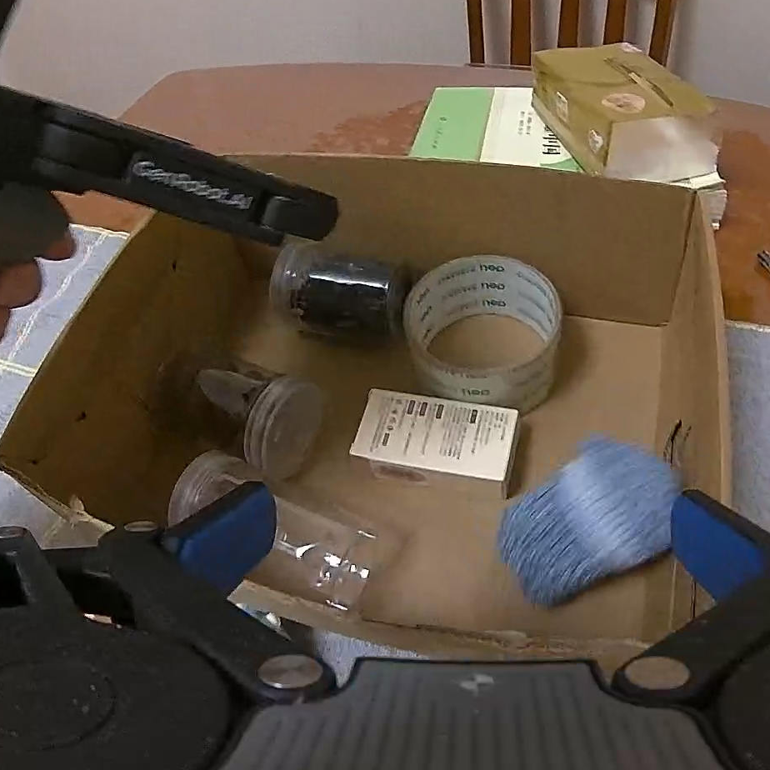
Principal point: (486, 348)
If the camera's axes are x forward, y left, z up, what are the coordinates of the blue-white knitted roll relative to the camera, in inches?
Answer: (10.0, -2.0, -2.9)
